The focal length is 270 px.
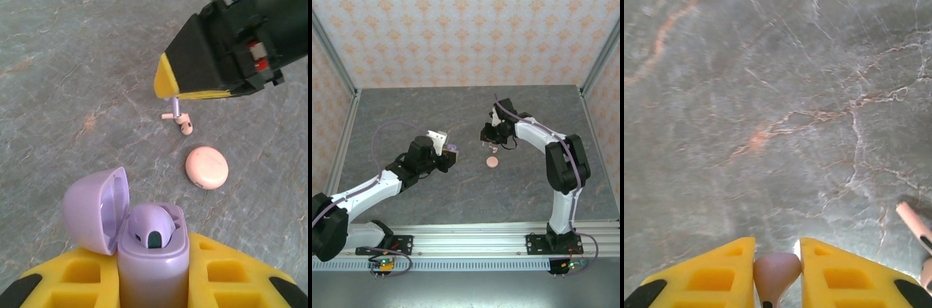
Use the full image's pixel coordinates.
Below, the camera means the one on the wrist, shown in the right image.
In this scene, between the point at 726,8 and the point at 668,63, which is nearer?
the point at 726,8

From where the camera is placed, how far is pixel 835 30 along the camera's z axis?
133 millimetres

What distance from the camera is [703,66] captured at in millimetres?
181

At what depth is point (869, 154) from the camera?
134 millimetres

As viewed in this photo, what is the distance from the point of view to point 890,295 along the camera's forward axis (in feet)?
0.187

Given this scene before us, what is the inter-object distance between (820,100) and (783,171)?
48mm

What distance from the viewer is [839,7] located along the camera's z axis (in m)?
0.130

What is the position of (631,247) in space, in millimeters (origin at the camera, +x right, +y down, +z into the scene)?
(-148, 94, 269)

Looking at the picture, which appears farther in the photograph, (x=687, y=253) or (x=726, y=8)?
(x=687, y=253)

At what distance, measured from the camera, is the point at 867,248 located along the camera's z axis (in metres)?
0.142

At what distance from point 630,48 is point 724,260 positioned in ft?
0.714

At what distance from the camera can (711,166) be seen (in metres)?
0.193

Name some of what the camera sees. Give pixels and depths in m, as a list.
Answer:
- pinkish bud (777, 275): 0.086 m

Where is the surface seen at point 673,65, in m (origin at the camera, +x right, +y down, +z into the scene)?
(-0.078, -0.066, 0.197)

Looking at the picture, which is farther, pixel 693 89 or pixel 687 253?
pixel 687 253

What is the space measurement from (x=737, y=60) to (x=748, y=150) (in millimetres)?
57

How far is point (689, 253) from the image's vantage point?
0.221 meters

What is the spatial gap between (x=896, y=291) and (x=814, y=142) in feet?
0.318
